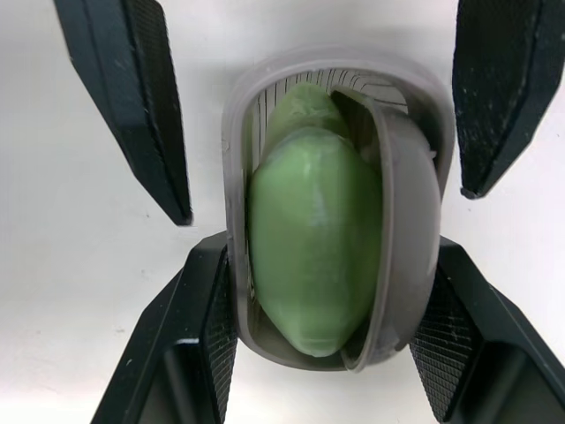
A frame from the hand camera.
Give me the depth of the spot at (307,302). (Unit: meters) 0.063 meters
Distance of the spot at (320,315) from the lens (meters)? 0.063 meters
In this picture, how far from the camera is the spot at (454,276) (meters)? 0.066 meters
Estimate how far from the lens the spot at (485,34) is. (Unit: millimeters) 69 millimeters
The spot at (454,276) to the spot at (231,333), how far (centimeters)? 4.6 centimeters
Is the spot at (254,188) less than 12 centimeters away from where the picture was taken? Yes
